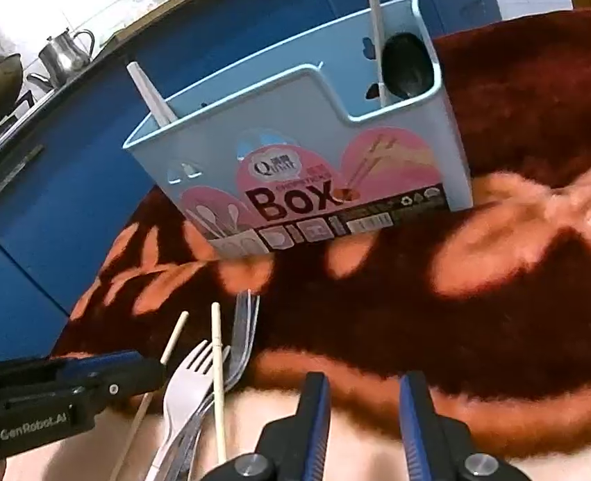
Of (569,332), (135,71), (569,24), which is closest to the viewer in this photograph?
(569,332)

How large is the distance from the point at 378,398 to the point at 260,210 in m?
0.137

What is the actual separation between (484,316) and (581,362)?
47mm

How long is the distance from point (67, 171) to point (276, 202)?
582mm

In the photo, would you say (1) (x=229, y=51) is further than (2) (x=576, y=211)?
Yes

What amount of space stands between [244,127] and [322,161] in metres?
0.045

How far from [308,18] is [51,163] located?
23.99 inches

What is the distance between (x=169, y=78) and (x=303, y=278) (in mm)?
638

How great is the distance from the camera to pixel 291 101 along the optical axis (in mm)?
197

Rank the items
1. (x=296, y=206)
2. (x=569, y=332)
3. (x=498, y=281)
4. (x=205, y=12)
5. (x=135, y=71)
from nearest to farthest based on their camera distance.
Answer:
(x=569, y=332), (x=498, y=281), (x=296, y=206), (x=135, y=71), (x=205, y=12)

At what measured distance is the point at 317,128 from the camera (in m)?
0.206

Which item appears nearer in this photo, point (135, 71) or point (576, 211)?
point (576, 211)

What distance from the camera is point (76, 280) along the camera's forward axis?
0.715 metres

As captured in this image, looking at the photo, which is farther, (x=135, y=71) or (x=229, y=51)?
(x=229, y=51)

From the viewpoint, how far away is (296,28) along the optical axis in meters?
0.858

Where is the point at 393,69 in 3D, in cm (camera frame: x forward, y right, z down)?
(22.5, 5.3, -9.8)

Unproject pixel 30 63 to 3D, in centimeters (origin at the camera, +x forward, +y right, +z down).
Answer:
(94.5, -75.4, -49.7)

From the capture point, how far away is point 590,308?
5.42 inches

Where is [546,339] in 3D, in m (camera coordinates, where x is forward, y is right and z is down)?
(0.140, 0.096, 0.037)

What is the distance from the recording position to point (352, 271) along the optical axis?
0.226 metres

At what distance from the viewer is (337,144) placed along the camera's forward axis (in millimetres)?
211

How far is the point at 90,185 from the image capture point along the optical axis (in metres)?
0.697

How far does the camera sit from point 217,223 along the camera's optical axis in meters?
0.278
